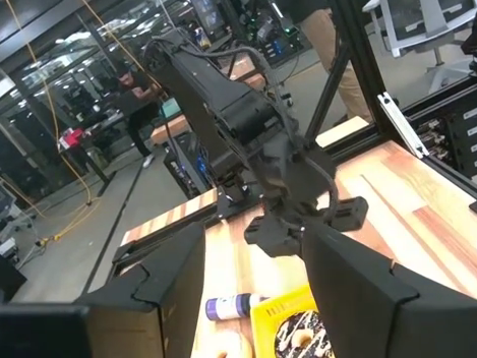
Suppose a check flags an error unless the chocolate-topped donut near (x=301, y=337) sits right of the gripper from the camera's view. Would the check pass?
Yes
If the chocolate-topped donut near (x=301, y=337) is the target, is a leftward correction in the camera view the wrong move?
Yes
